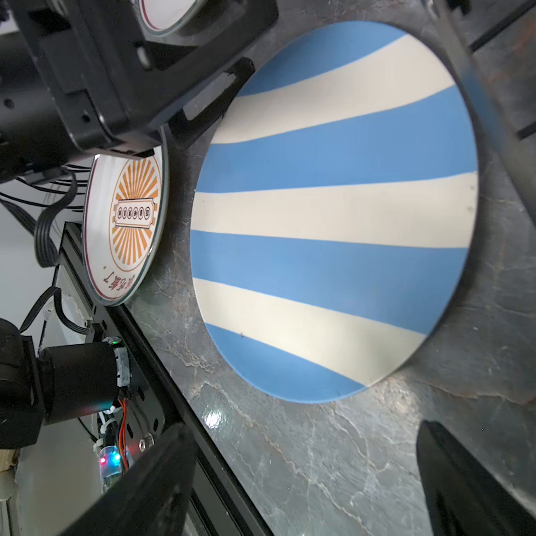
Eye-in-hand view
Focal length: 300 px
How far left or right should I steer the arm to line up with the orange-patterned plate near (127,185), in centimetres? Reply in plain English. Lining my fingers up with the orange-patterned plate near (127,185) takes a sideways move of 19.9 centimetres left.
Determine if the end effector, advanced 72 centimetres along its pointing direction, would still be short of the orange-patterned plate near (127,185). Nope
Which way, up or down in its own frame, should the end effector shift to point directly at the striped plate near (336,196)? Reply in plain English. In the gripper frame, pointing straight at the striped plate near (336,196) requires the gripper to move up.
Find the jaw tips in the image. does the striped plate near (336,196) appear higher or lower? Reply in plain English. The striped plate near (336,196) is higher in the image.
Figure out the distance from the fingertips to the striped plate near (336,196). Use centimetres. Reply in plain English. The Euclidean distance from the gripper fingertips to the striped plate near (336,196) is 11.0 centimetres.
